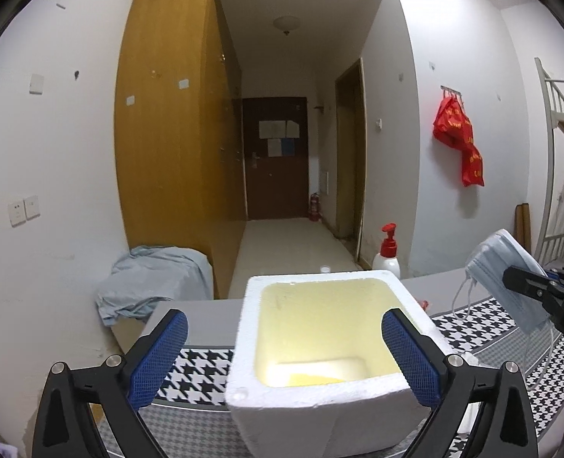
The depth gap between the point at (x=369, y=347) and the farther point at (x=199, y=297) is 3 ft.
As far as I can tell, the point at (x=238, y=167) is 10 ft from the camera.
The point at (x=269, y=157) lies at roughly 12 ft from the camera.
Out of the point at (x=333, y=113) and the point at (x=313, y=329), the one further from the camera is the point at (x=333, y=113).
